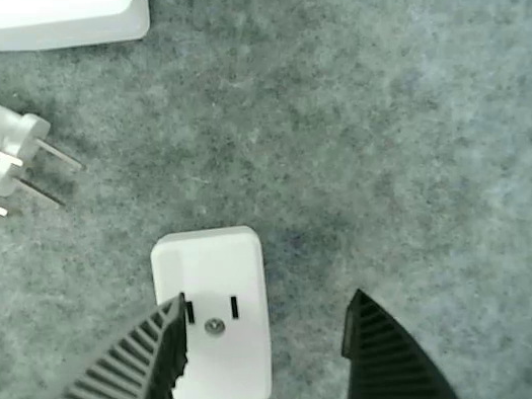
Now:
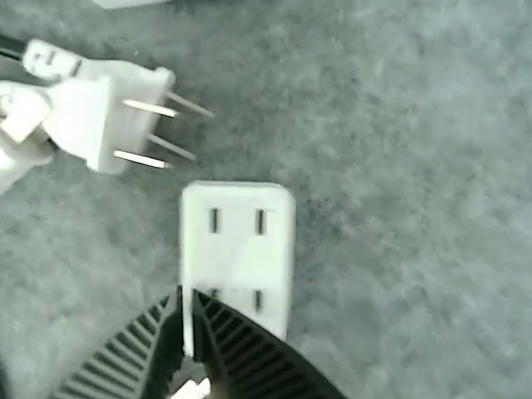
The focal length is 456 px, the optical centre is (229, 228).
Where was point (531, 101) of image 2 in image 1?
[400, 183]
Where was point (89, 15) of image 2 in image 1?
out of view
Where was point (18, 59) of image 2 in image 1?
out of view
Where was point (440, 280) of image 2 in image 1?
[305, 347]
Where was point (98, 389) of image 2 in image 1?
on the gripper
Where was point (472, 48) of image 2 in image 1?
[346, 128]
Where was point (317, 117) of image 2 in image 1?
[194, 178]
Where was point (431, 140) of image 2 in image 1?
[302, 210]
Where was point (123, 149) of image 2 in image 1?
out of view
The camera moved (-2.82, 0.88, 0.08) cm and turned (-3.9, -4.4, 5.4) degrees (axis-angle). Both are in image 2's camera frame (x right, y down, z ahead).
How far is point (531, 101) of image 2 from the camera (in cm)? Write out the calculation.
Same point in image 1: (400, 183)
Lens distortion: small
Corrected for the turn = (400, 183) rotated by (3.9, 4.4, -5.4) degrees = (436, 131)
Parallax in x = 436 − 531 = -95 px
Pixels from centre = 436 − 229 = 207 px
Depth = (focal length × move right − pixels from centre × move ahead) / parallax = (456 × (-2.82) − 207 × 0.08) / (-95) = (-1285.92 − 16.56) / (-95) = -1302.48 / (-95) = 13.7 cm
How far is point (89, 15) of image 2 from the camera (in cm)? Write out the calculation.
Same point in image 1: out of view, so can't triangulate
Depth by eye ≈ 13.0 cm
